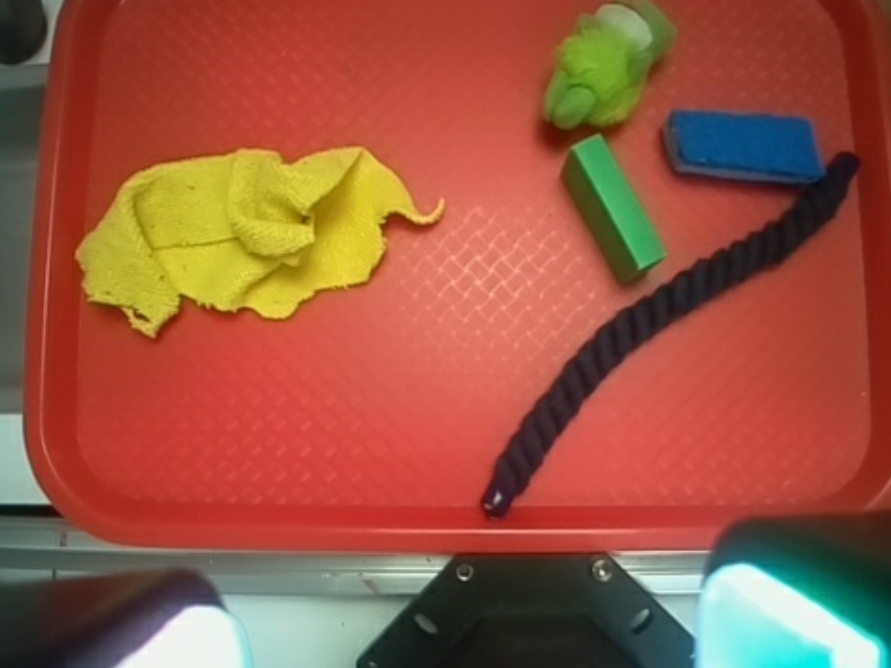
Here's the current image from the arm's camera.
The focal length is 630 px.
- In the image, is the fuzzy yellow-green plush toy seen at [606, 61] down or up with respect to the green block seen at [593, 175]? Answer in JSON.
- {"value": "up"}
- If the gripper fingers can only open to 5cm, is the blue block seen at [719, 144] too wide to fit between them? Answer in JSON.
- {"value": false}
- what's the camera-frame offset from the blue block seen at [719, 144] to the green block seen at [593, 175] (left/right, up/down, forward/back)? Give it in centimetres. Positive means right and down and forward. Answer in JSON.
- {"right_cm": -5.9, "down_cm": 1.8, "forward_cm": -1.1}
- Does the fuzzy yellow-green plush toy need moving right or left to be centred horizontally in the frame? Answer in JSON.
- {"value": "left"}
